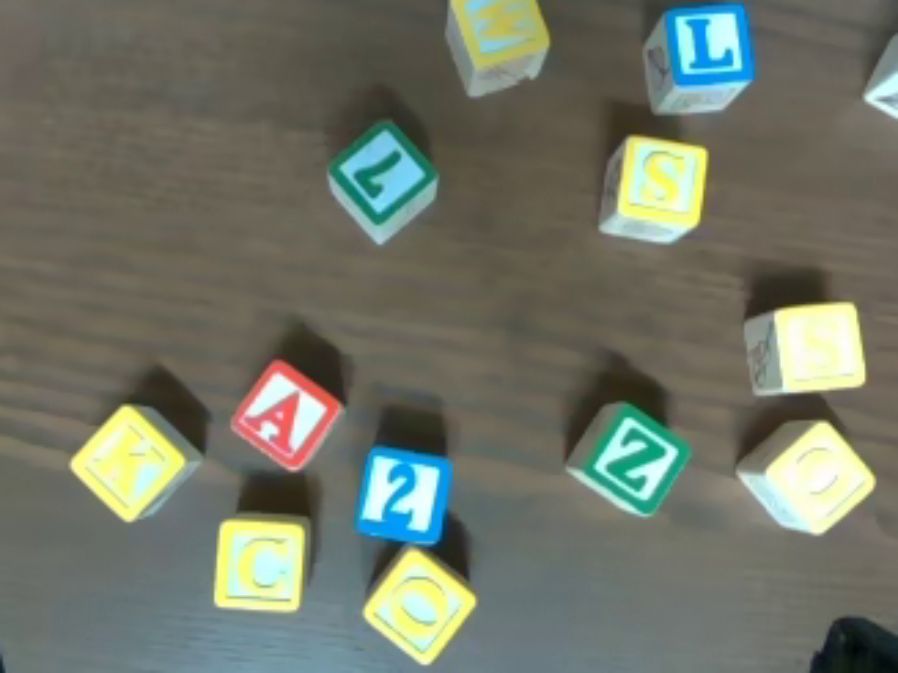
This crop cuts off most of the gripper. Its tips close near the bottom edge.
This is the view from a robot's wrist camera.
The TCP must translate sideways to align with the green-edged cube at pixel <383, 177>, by 0.2 in left.
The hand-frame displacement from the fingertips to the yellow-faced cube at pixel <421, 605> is 0.3 in right, 5.5 in down and 6.6 in forward.
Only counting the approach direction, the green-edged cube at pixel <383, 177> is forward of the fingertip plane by 9.7 in.
